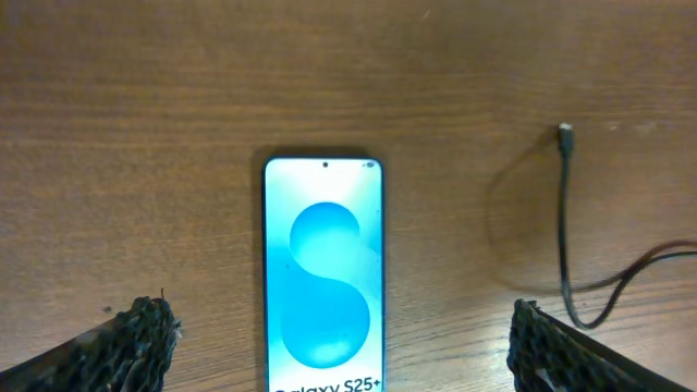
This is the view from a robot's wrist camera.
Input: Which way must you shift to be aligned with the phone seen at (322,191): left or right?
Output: Left
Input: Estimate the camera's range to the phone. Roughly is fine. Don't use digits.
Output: Twenty-two centimetres
